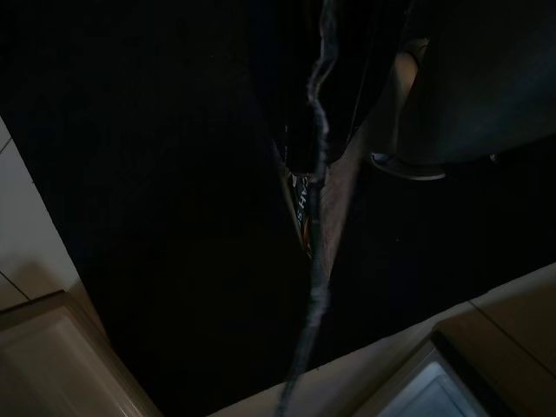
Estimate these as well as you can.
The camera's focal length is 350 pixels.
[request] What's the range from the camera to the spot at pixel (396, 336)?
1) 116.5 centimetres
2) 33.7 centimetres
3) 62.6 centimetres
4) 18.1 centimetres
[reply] 3
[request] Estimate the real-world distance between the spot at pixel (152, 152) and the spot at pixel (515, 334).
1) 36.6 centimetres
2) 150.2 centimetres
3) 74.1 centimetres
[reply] 3
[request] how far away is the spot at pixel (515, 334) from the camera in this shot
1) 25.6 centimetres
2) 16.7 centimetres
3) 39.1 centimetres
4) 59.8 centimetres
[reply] 4
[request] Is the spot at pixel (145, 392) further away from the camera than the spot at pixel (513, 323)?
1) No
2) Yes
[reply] 2
